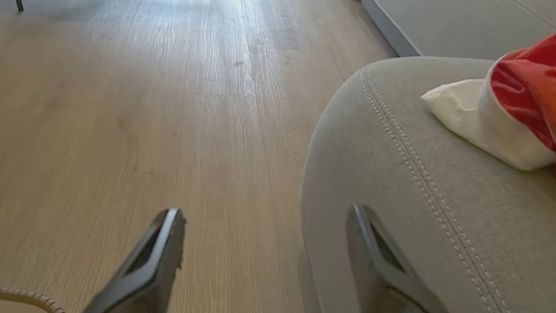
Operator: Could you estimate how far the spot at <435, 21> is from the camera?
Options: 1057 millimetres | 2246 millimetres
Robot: 1057 millimetres
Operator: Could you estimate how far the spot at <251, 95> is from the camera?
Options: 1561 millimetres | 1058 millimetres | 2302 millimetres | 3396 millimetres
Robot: 1058 millimetres
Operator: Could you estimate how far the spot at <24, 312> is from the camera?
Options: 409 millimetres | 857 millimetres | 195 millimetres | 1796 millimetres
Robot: 409 millimetres
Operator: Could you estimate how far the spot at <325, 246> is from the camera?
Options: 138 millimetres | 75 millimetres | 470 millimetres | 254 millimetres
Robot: 470 millimetres
